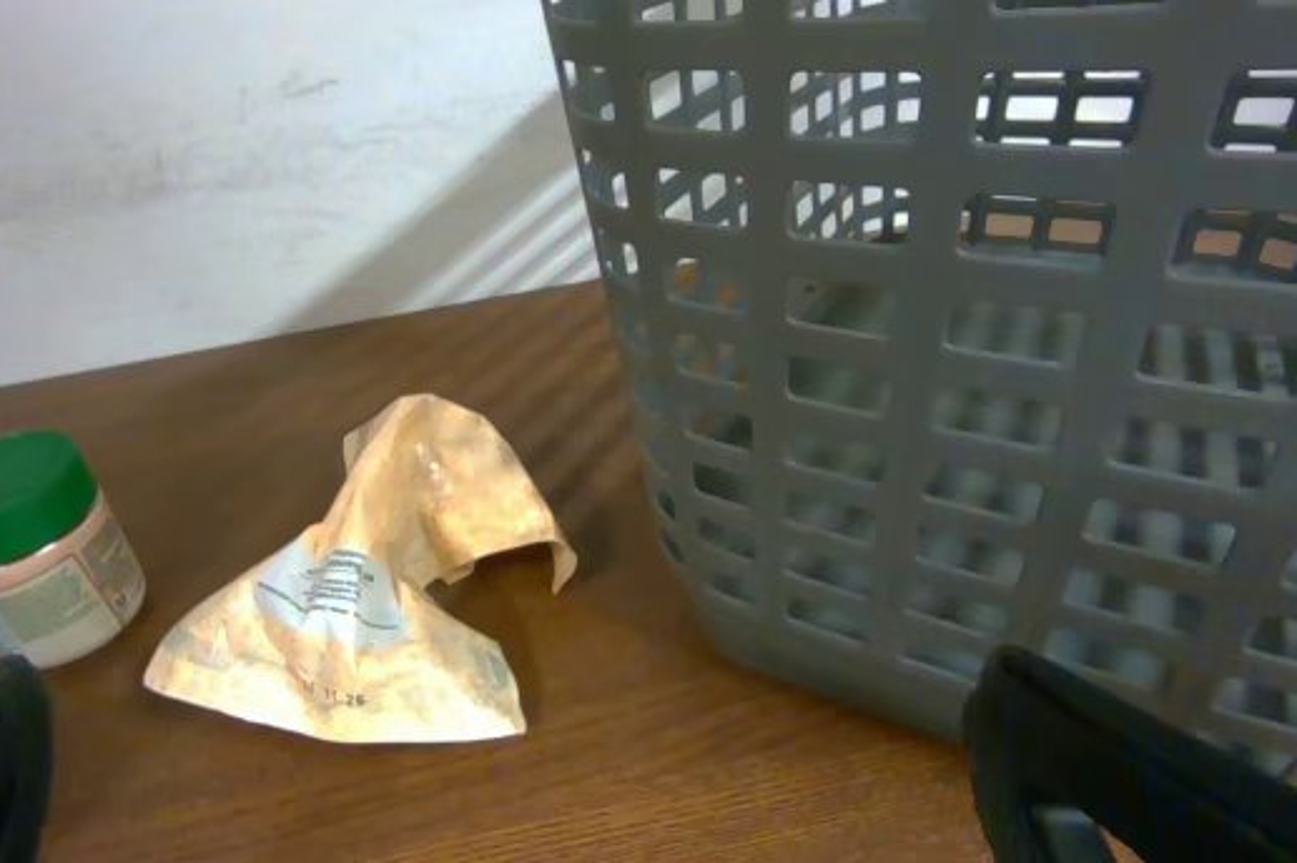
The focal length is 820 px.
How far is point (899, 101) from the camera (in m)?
0.441
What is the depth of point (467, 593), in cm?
35.8
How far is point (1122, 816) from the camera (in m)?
0.072
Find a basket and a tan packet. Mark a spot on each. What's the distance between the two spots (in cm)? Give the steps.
Basket: at (969, 181), depth: about 15.4 cm
Tan packet: at (317, 651), depth: about 27.8 cm
Offset across the image: about 20.4 cm
Depth offset = 27.8 - 15.4 = 12.4 cm
Straight-line distance = sqrt(offset across the image^2 + depth offset^2) = sqrt(20.4^2 + 12.4^2) = 23.9 cm
